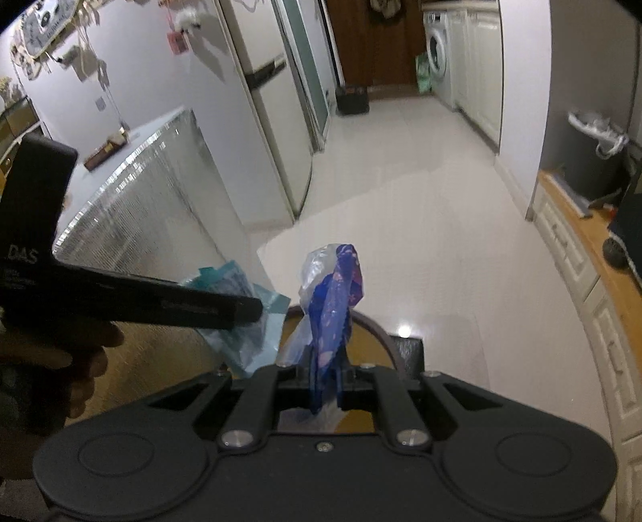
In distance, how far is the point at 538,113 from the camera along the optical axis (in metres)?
0.778

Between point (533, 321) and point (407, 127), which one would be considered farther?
point (407, 127)

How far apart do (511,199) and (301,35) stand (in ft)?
5.387

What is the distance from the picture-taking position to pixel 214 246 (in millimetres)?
495

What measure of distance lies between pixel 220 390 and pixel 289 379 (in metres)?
0.025

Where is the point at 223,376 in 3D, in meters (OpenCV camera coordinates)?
(-0.033, 0.030, 0.085)

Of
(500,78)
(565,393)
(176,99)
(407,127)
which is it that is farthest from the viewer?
(407,127)

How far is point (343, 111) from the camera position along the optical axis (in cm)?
213.8

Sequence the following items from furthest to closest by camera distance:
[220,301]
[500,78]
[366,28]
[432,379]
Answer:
1. [366,28]
2. [500,78]
3. [220,301]
4. [432,379]

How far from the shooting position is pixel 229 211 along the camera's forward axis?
57.6cm

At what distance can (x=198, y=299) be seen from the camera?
15.0 cm

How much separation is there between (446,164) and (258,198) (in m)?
0.998

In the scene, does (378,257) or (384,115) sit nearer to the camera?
(378,257)

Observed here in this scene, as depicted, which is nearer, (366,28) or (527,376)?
(527,376)

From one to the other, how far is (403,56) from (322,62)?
820mm

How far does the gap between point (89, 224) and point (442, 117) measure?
2.284 m

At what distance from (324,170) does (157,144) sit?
1.346 meters

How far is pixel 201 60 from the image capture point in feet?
2.501

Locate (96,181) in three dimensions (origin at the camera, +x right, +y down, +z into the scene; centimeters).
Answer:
(-31.0, -13.0, 29.5)

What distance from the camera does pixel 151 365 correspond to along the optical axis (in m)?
0.333

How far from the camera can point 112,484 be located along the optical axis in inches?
1.31

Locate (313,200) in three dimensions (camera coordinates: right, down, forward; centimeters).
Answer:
(-7.5, -38.6, 144.5)

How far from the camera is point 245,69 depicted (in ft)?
2.739
